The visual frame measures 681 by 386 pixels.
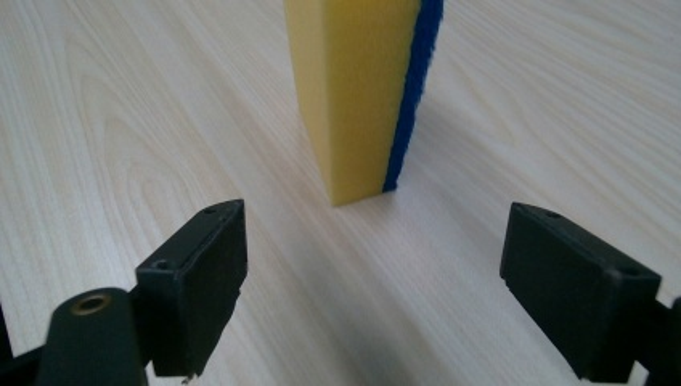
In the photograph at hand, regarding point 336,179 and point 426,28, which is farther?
point 336,179

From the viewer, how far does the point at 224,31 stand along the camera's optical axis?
0.23 meters

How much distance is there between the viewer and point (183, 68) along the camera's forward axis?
0.21m

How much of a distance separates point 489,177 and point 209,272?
14.7cm

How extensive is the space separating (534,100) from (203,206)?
191 millimetres

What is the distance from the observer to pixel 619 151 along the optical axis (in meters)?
0.18

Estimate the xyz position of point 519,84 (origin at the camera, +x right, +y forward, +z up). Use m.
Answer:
(0.107, 0.207, 0.064)

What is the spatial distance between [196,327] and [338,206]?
0.11 m

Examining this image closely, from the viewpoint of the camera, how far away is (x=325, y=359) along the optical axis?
136mm

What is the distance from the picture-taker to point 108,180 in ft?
0.58

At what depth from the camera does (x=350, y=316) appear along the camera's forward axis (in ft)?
0.47

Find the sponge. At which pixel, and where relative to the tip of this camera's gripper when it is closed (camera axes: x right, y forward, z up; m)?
(362, 90), offset (-0.002, -0.001, 0.039)

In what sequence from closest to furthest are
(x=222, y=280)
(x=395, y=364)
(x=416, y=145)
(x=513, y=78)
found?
(x=222, y=280), (x=395, y=364), (x=416, y=145), (x=513, y=78)

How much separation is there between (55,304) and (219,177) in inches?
3.39

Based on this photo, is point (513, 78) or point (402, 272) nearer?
point (402, 272)

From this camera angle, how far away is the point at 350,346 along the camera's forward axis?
0.454ft

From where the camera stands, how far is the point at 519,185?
17.3 centimetres

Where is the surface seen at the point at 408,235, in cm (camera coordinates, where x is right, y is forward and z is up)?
(3.2, 16.1, -2.0)
